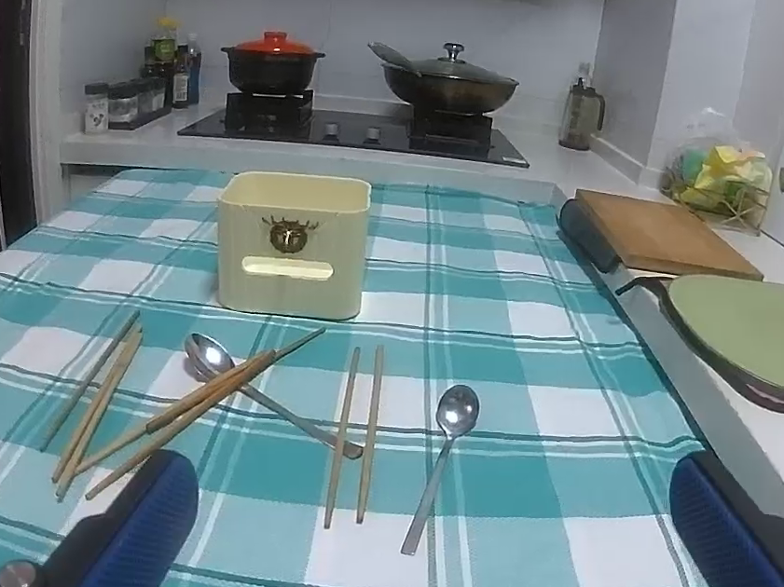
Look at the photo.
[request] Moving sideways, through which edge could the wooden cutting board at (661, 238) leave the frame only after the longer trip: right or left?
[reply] left
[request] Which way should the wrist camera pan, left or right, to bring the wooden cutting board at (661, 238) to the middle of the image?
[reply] right
